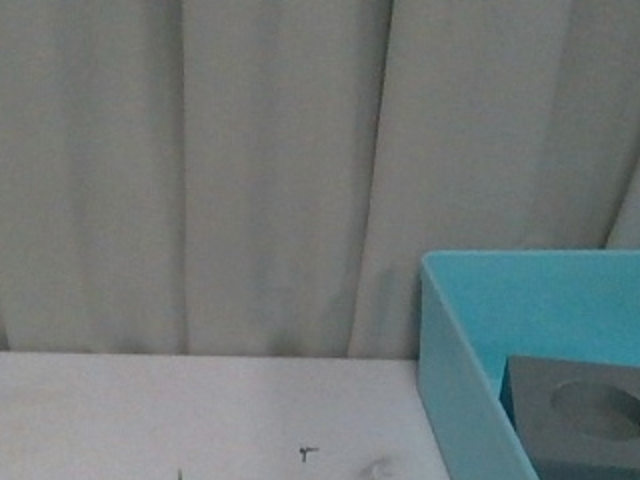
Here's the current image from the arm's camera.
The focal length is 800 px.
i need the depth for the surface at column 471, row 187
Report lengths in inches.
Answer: 21
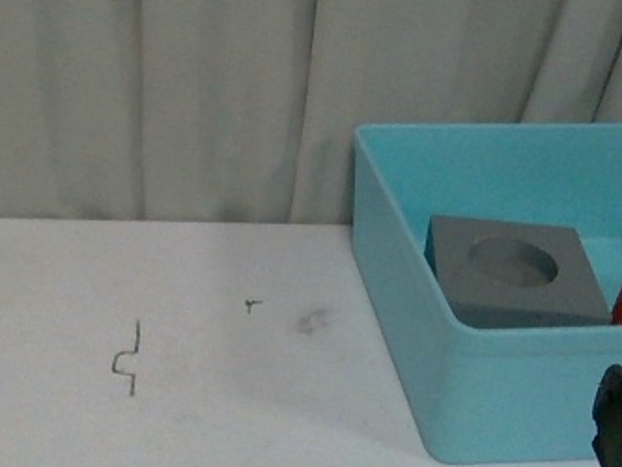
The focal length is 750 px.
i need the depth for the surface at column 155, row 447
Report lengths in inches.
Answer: 16
